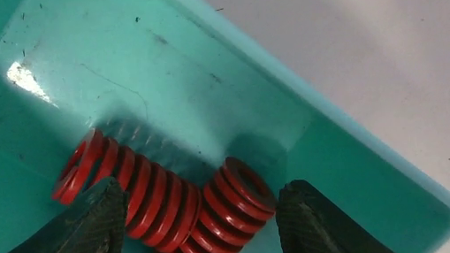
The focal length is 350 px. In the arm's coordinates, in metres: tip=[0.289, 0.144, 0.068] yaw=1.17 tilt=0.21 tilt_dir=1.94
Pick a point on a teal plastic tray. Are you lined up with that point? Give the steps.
Teal plastic tray: at (90, 41)
Going straight down, the gripper lands at: (177, 113)
Gap right in the picture ≈ -0.034 m
Gap up in the picture ≈ 0.033 m
Picture right, in the arm's axes = (cos(yaw), sin(yaw)) = (cos(1.17), sin(1.17)) = (0.390, 0.921)
Picture up, in the arm's axes = (-sin(yaw), cos(yaw)) = (-0.921, 0.390)
Move = gap right * picture right + gap up * picture up = -0.034 * (0.390, 0.921) + 0.033 * (-0.921, 0.390) = (-0.044, -0.018) m
New position = tip + move = (0.289, 0.144) + (-0.044, -0.018) = (0.245, 0.126) m
Length of the move = sqrt((-0.044)^2 + (-0.018)^2) = 0.048 m
Lined up (within 0.02 m)? 0.048 >= 0.02, so no
